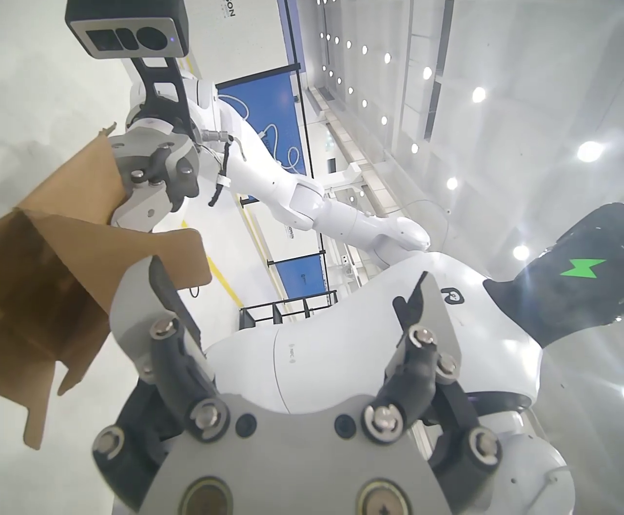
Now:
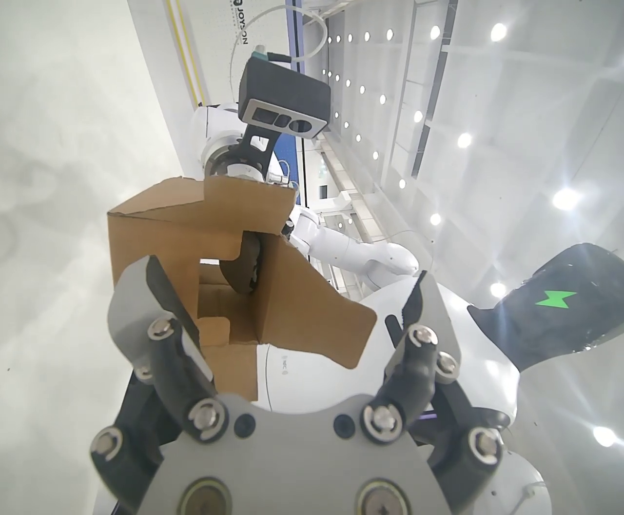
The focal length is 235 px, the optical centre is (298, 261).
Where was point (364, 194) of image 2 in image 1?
[375, 164]
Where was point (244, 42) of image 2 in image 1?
[232, 14]
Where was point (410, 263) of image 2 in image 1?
[421, 238]
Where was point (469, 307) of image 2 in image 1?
[485, 282]
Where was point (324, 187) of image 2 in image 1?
[332, 160]
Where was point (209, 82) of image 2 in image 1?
[201, 63]
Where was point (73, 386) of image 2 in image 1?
[78, 393]
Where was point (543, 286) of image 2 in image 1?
[568, 254]
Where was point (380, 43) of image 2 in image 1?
out of view
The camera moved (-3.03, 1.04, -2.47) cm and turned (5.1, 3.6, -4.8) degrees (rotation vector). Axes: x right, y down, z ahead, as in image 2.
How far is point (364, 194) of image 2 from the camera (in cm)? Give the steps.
In image 1: (375, 164)
Lens distortion: small
With the camera's turn undone = (375, 164) rotated by (-5.1, -3.6, 4.8) degrees = (363, 195)
Disparity in x = 363 - 364 = -1 px, too small to triangulate
Depth by eye: about 656.3 cm
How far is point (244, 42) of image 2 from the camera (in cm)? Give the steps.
In image 1: (232, 14)
Lens distortion: too large to triangulate
Depth by eye: about 223.1 cm
